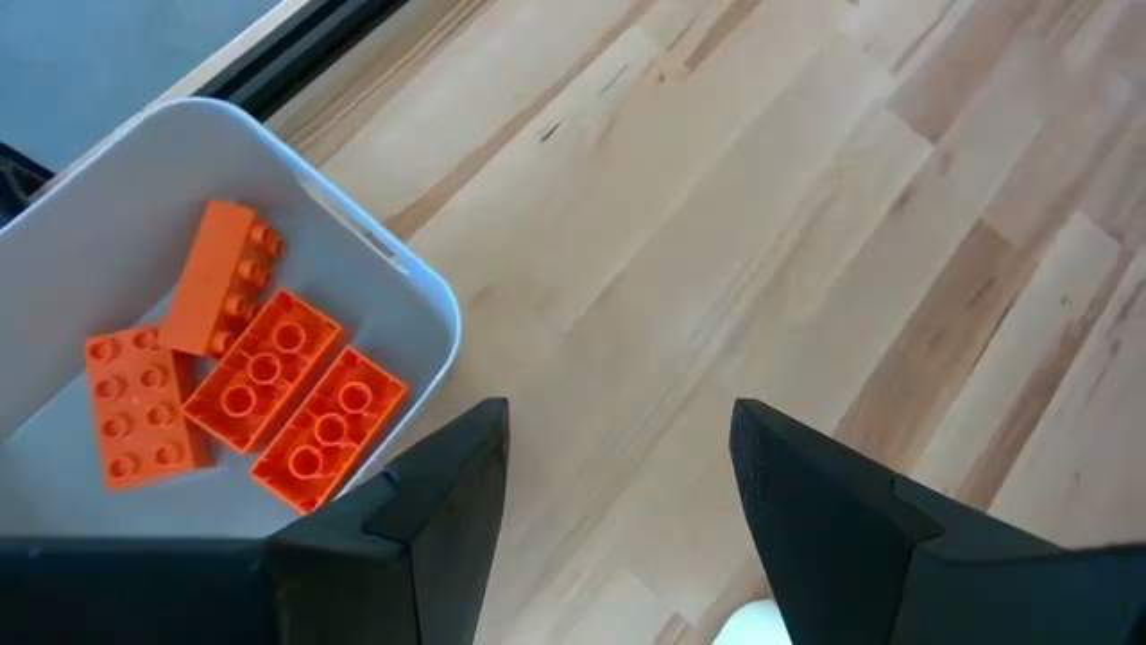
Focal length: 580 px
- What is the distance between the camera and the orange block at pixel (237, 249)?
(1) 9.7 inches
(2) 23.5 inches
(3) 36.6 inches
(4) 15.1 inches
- 1
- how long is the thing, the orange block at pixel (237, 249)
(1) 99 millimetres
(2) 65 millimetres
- 2
